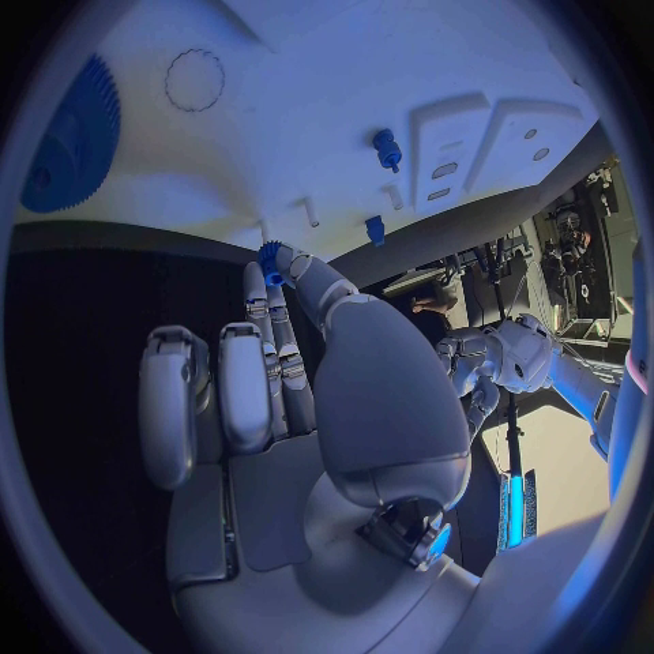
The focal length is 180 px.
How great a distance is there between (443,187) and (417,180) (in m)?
0.042

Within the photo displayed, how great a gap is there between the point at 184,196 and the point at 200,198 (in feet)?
0.036

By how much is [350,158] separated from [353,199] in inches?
1.94

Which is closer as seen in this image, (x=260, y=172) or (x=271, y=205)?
(x=260, y=172)

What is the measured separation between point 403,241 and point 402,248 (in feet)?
0.126

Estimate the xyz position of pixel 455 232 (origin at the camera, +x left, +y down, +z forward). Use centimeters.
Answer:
(-28.5, -15.9, 31.0)

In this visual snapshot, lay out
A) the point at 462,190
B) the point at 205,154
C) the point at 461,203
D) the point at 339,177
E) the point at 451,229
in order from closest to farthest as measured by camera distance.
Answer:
the point at 205,154, the point at 339,177, the point at 462,190, the point at 461,203, the point at 451,229

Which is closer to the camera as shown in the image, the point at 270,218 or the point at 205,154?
the point at 205,154

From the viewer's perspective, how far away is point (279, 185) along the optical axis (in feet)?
0.373

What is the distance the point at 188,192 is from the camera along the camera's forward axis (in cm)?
8.4

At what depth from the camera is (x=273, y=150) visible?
85mm

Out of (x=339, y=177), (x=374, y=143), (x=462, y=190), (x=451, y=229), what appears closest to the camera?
(x=374, y=143)

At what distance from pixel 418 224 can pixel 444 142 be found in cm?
17.0

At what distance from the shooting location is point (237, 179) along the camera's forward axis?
0.094m

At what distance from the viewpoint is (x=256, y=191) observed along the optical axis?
0.110m

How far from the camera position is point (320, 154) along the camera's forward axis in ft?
0.322

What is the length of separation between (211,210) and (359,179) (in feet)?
0.374

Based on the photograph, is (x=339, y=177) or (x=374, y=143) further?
(x=339, y=177)

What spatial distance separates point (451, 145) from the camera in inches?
3.49

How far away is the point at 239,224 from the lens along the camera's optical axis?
5.30 inches

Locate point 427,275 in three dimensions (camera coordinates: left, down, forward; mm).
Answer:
(-896, -338, 1387)

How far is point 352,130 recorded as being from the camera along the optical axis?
8.4 cm

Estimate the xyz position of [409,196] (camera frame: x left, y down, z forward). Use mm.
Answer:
(-95, -111, 166)
